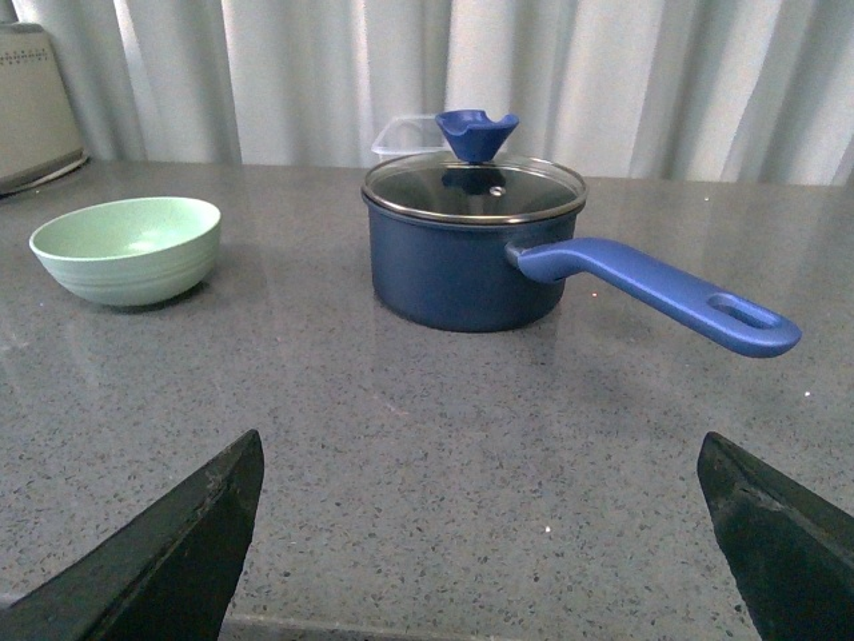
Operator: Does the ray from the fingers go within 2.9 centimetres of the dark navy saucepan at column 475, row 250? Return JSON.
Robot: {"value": false}
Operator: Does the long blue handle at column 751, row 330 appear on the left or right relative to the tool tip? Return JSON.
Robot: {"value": "right"}
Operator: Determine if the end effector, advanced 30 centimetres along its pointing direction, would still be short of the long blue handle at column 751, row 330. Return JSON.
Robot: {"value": false}
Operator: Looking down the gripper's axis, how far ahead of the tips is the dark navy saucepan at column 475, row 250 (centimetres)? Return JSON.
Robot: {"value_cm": 25.6}
